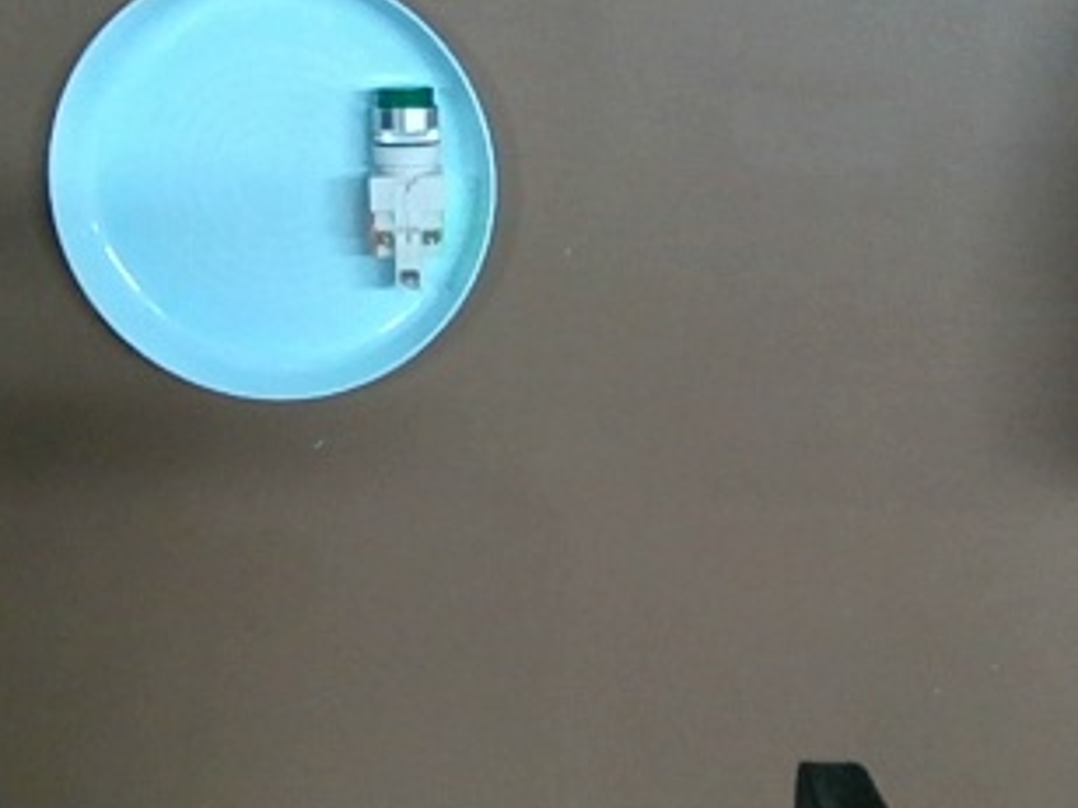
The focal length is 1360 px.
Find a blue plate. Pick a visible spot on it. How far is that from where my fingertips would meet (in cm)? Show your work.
Where the fingertips would meet: pixel (402, 799), depth ≈ 16.4 cm
Blue plate: pixel (208, 148), depth ≈ 57.4 cm
Ahead = object depth − fingertip depth = 57.4 − 16.4 = 41.0 cm
Right of the fingertips ≈ -10.8 cm
Down from the fingertips ≈ -12.1 cm
Straight-line distance = √(ahead² + right² + down²) = √(41.0² + (-10.8)² + (-12.1)²) = 44.1 cm
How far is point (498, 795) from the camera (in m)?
0.651
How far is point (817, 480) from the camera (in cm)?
61.1
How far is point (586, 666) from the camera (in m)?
0.634
